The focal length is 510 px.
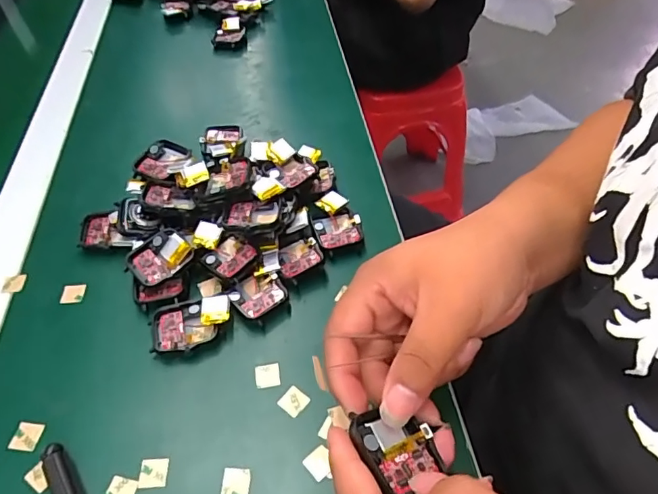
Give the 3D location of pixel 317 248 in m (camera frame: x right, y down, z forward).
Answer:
(-0.009, 0.001, 0.390)

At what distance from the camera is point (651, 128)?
26.7 centimetres

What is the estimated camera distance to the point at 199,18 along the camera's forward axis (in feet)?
2.160

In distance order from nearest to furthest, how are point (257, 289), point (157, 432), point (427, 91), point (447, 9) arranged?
point (157, 432) → point (257, 289) → point (447, 9) → point (427, 91)

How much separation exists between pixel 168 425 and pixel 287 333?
0.094m

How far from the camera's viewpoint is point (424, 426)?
0.248 m

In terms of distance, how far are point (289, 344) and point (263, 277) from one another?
55 mm

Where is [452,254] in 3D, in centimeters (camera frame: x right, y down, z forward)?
(6.6, 0.4, 26.7)

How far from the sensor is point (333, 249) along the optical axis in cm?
39.2

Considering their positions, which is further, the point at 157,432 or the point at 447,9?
the point at 447,9

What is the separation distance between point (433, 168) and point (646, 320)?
1315 millimetres

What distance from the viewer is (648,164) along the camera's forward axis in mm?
256

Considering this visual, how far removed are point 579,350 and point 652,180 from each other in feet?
0.325

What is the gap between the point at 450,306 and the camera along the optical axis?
25.2 cm

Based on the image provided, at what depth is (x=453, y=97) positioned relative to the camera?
1.114 m

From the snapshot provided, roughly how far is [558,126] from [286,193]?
153.8 centimetres

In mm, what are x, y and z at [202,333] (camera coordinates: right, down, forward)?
(-86, 58, 348)

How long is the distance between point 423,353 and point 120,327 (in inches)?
8.87

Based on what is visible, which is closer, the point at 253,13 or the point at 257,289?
the point at 257,289

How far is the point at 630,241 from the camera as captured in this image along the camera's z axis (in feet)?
0.851

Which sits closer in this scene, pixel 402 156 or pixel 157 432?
pixel 157 432

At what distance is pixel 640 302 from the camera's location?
239 millimetres

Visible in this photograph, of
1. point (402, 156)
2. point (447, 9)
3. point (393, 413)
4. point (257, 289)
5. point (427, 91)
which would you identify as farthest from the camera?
point (402, 156)
